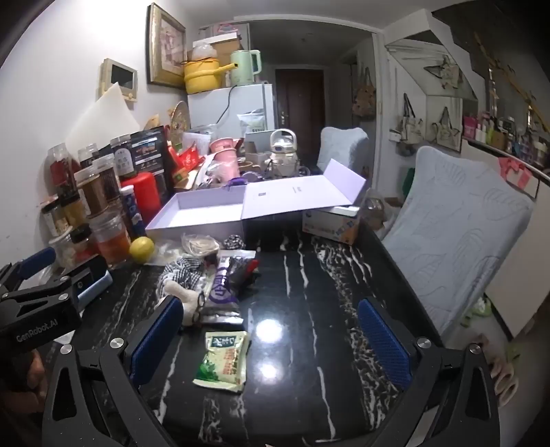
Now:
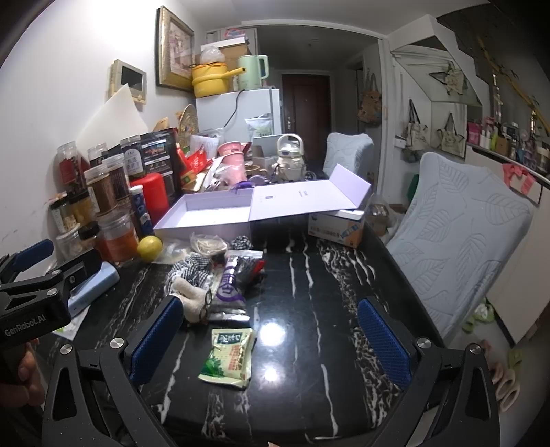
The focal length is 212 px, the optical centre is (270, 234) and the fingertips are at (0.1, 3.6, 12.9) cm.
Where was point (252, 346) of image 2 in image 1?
[247, 349]
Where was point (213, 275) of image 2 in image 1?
[205, 276]
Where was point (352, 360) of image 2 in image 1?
[349, 362]
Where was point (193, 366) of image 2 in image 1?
[188, 370]
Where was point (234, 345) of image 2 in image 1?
[228, 348]
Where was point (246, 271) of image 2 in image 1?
[239, 272]
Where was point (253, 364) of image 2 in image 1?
[248, 368]
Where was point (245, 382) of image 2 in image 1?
[240, 387]
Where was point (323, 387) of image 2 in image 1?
[320, 390]
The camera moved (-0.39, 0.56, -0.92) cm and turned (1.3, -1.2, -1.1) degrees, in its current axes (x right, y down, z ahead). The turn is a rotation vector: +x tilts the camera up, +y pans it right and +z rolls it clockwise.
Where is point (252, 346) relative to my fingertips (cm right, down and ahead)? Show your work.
Match in image 1: (247, 349)
Lens distortion: too large to triangulate
Depth ≈ 24.4 cm
Right of the camera ≈ -2.3 cm
Down from the camera ≈ 14.3 cm
From the fingertips = (right, down, depth) − fingertips = (-2.3, 14.3, 24.4) − (0.1, 3.6, 12.9) = (-2.4, 10.7, 11.5) cm
Between the fingers? no
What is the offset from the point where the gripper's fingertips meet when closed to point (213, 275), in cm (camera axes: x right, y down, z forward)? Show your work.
Match in image 1: (205, 276)
Lens distortion: small
Without the rotation = (205, 276) rotated by (-1.3, 1.2, 1.1) degrees = (209, 280)
Shift in y = 280 − 275 = 5 px, too small to triangulate
Depth ≈ 31.6 cm
Right of the camera ≈ -8.9 cm
Down from the camera ≈ 6.4 cm
From the fingertips = (right, down, depth) − fingertips = (-8.9, 6.4, 31.6) − (0.1, 3.6, 12.9) = (-9.0, 2.8, 18.7) cm
Between the fingers? no
